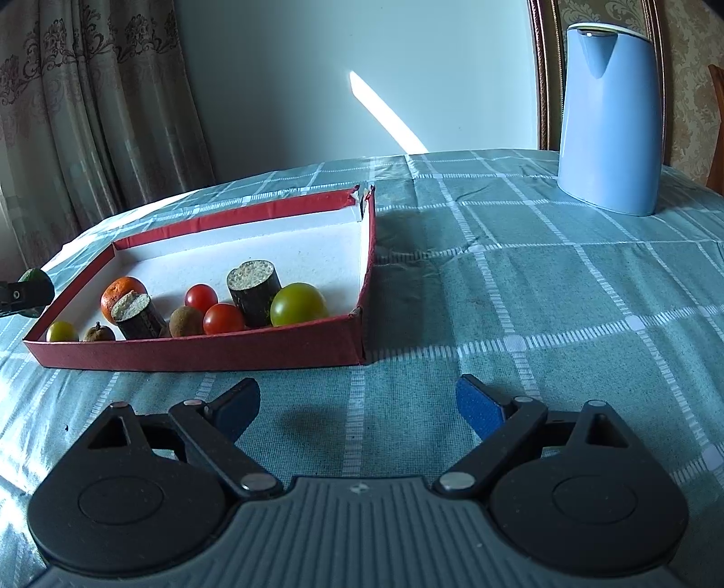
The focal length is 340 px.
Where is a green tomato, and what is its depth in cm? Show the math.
Position in the image: (298, 304)
Endpoints: (270, 308), (323, 298)
Size in pixels = √((323 − 270)² + (308 − 298)²) = 54 px
Physical size ≈ 3.2 cm
Distance from the camera = focal length × physical size ÷ size in pixels = 340 × 3.2 ÷ 54 = 20.1 cm
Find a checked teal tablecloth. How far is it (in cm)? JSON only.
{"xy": [543, 293], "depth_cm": 20.7}
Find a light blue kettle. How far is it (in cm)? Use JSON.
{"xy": [608, 117], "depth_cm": 26.0}
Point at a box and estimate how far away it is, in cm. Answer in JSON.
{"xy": [199, 351], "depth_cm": 17.7}
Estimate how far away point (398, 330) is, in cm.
20.2
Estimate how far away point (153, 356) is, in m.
0.182
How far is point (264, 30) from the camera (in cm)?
86.0
